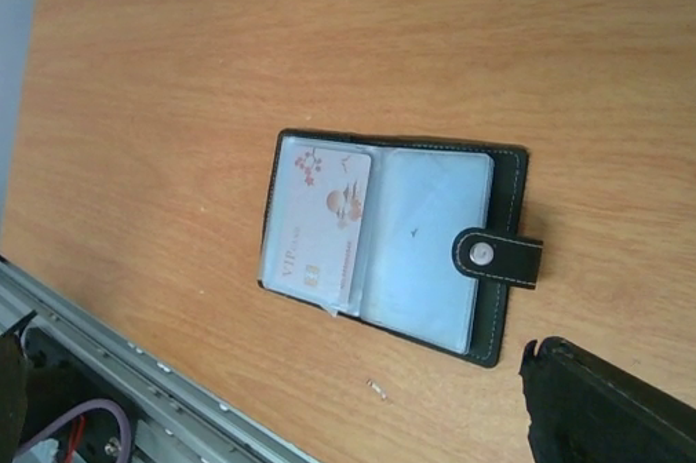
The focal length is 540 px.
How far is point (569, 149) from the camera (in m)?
0.240
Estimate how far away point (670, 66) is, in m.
0.217
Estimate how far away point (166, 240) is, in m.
0.435
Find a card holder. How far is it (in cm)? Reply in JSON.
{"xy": [488, 252], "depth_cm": 22.8}
